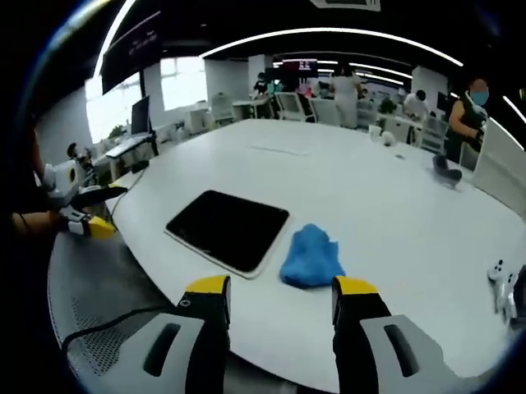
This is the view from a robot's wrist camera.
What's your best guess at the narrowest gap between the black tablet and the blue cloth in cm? ~3.1 cm.
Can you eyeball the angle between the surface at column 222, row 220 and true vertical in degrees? ~89°.
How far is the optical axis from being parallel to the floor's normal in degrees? ~55°.
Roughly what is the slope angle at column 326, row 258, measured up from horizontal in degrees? ~29°.
